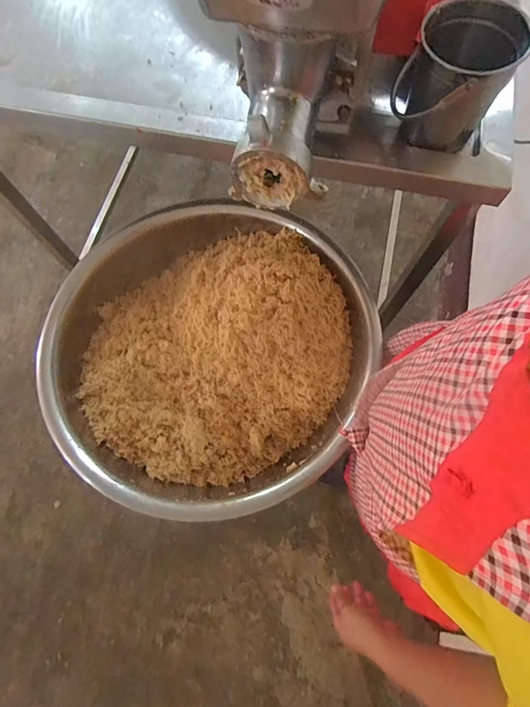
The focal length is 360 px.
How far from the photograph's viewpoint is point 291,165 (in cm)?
38.1

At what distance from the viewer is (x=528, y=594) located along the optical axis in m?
0.167

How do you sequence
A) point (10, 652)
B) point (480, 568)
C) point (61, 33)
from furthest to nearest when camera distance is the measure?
1. point (10, 652)
2. point (61, 33)
3. point (480, 568)

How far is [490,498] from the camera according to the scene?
0.188 meters

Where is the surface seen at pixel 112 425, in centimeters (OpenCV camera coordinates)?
(-28.1, 13.3, 66.4)

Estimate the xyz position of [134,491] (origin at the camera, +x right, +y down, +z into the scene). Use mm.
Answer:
(-209, 222, 581)

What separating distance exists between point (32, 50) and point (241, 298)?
1.940 feet

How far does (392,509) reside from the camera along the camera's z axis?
0.295 meters

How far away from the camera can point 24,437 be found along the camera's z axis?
122.2cm

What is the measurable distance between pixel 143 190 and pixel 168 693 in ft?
5.594

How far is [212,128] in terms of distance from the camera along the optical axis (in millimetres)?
564

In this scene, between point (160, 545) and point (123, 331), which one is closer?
point (123, 331)

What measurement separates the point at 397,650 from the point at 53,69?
1.024 metres

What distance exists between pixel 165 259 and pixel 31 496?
89.8cm

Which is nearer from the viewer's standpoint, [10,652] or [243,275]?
[243,275]

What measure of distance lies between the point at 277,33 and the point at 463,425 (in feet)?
1.235

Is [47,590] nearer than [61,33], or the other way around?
[61,33]

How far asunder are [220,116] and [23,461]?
120.4 centimetres

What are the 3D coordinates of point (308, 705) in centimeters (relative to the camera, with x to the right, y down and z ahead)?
(11.6, 94.8, 97.3)

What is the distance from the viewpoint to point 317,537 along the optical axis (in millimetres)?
1116

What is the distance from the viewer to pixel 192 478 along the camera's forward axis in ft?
2.197

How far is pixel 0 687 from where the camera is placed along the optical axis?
3.311 ft

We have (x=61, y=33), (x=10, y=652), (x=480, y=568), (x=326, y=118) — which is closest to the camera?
(x=480, y=568)
